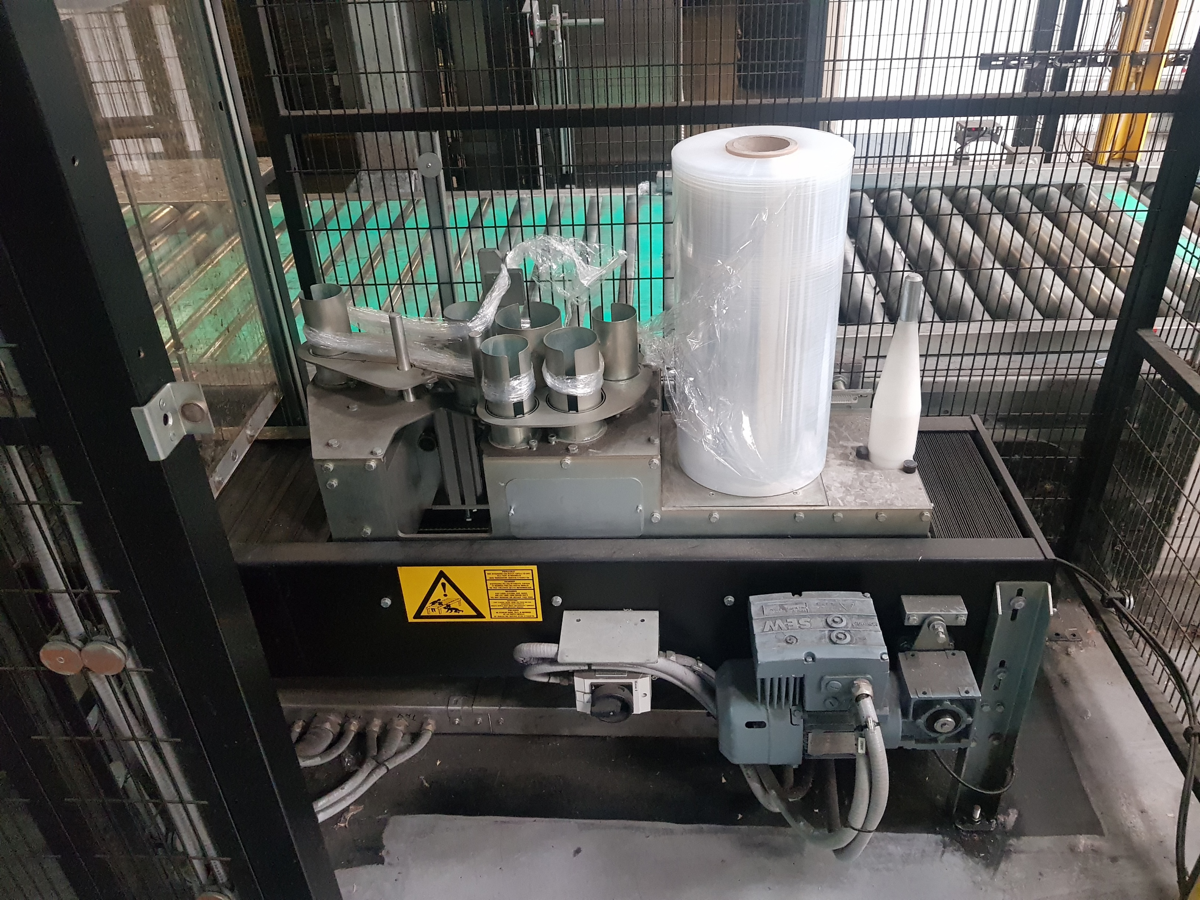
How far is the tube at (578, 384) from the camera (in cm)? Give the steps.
Edges: (573, 326), (575, 442)
Actual span: about 17.7 cm
Span in pixels = sqrt((575 - 573)^2 + (442 - 326)^2) = 116 px
Focal length: about 900 px
Depth = focal length * actual span / span in pixels = 900 * 17.7 / 116 = 137.3 cm
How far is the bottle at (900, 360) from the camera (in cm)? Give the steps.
Edges: (908, 272), (890, 468)
Actual span: about 30.3 cm
Span in pixels = sqrt((908 - 890)^2 + (468 - 272)^2) = 197 px
Depth = focal length * actual span / span in pixels = 900 * 30.3 / 197 = 138.4 cm
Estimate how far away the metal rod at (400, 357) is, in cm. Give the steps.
Edges: (394, 312), (410, 401)
Actual span: about 15.0 cm
Span in pixels = sqrt((410 - 394)^2 + (401 - 312)^2) = 90 px
Depth = focal length * actual span / span in pixels = 900 * 15.0 / 90 = 150.0 cm
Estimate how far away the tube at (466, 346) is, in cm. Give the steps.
Edges: (460, 302), (473, 407)
Actual span: about 17.5 cm
Span in pixels = sqrt((473 - 460)^2 + (407 - 302)^2) = 106 px
Depth = focal length * actual span / span in pixels = 900 * 17.5 / 106 = 148.6 cm
